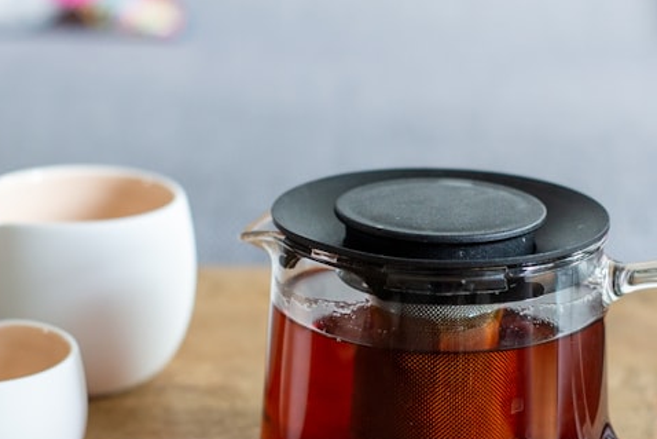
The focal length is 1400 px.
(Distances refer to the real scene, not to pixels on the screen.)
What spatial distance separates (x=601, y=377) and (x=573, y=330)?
42 millimetres

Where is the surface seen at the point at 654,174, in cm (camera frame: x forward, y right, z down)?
(114, 27, -4)

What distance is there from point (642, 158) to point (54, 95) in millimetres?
528

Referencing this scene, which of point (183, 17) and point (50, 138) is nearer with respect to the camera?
point (50, 138)

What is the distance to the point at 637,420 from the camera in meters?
0.69

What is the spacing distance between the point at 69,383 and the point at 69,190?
198 millimetres

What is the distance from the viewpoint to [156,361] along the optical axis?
2.34 ft

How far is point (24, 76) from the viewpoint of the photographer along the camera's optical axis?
1340mm

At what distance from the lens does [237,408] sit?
70 centimetres

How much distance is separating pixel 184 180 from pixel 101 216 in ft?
1.21

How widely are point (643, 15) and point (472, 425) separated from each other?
48.0 inches

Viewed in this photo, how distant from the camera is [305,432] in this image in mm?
550

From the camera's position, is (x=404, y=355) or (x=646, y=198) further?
(x=646, y=198)

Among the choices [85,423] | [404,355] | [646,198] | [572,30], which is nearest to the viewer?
[404,355]

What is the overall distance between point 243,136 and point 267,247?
638mm

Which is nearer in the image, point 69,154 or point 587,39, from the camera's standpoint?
point 69,154

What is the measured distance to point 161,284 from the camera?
27.5 inches

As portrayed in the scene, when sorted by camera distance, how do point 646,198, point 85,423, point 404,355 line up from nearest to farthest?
1. point 404,355
2. point 85,423
3. point 646,198

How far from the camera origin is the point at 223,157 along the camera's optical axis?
116 cm

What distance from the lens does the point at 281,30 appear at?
162cm

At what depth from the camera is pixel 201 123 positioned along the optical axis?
123 centimetres

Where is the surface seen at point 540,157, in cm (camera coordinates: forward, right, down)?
(117, 18, -5)

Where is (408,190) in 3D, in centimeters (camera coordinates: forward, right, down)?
(56, 3, -1)
